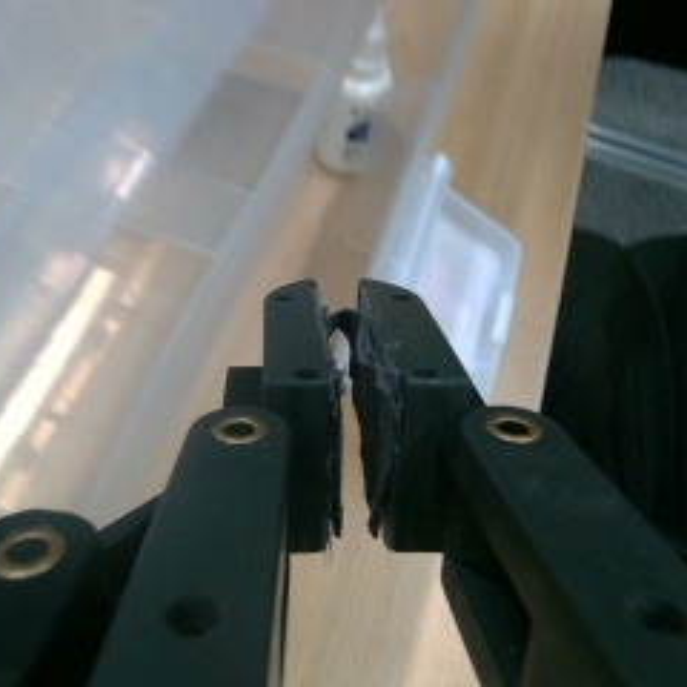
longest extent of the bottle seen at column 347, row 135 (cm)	6.3
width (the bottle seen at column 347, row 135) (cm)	2.2
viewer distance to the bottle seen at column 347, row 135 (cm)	30.0
